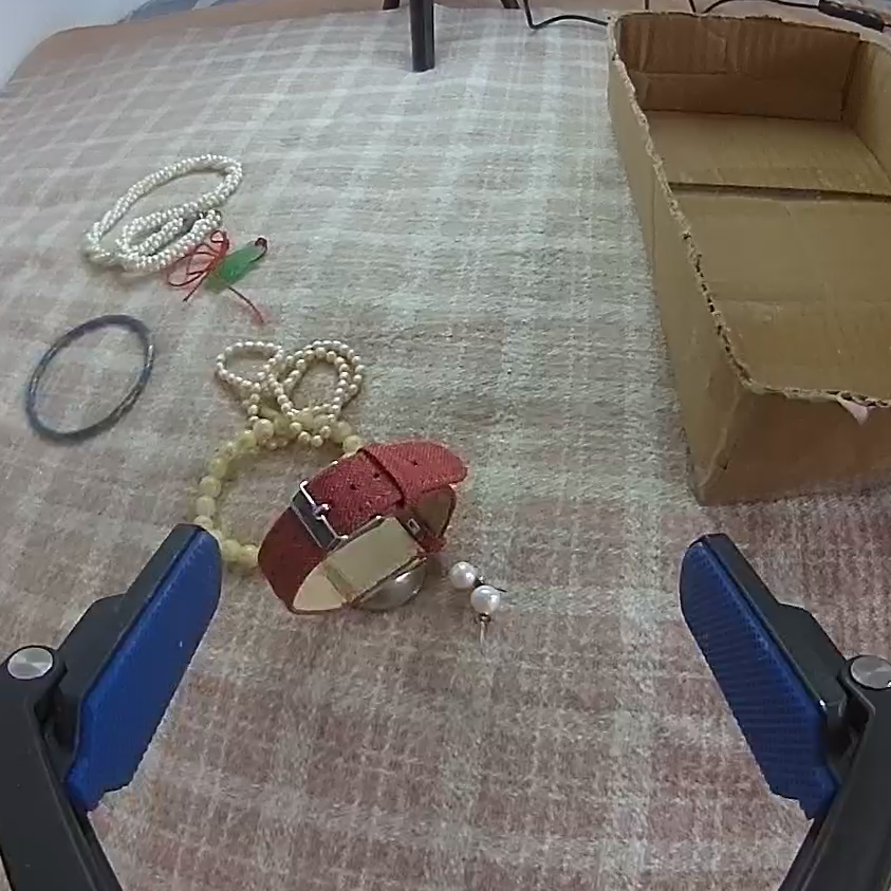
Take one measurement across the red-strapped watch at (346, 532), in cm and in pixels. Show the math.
Real span ≈ 6.4 cm
Edges: (267, 582), (461, 461)
Apparent span = √((461 - 267)² + (582 - 461)²) = 229 px
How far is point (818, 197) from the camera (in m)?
0.287
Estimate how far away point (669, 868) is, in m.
0.127
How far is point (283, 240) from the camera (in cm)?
30.9
